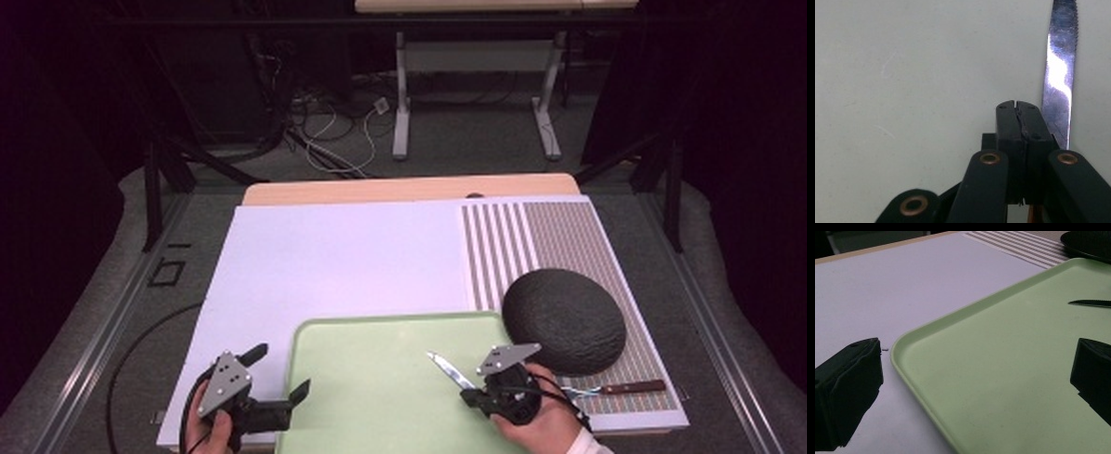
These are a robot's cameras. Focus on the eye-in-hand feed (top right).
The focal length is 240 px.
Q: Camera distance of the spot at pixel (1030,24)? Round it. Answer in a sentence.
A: The spot at pixel (1030,24) has a depth from the camera of 0.13 m.
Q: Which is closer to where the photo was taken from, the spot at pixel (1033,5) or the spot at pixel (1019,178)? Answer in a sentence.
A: The spot at pixel (1033,5) and the spot at pixel (1019,178) differ in depth, and the closer of them is the spot at pixel (1019,178).
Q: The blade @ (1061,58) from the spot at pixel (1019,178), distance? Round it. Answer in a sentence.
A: A string stretched from the blade @ (1061,58) to the spot at pixel (1019,178) would measure 0.07 m.
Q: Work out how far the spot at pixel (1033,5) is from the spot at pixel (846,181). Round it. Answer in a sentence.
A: The distance from the spot at pixel (1033,5) to the spot at pixel (846,181) is 0.14 m.
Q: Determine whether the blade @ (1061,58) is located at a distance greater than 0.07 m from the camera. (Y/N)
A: Y
